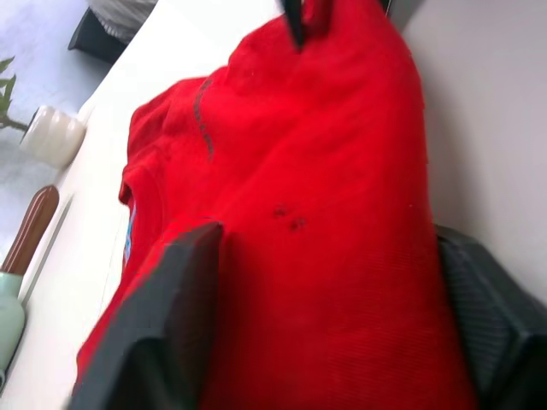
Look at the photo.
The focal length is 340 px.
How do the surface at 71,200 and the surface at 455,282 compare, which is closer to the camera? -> surface at 455,282
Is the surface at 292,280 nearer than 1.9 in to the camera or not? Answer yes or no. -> No.
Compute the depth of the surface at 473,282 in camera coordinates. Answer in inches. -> 2.6
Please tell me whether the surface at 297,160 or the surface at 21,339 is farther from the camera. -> surface at 21,339
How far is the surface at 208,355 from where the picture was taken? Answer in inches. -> 3.1
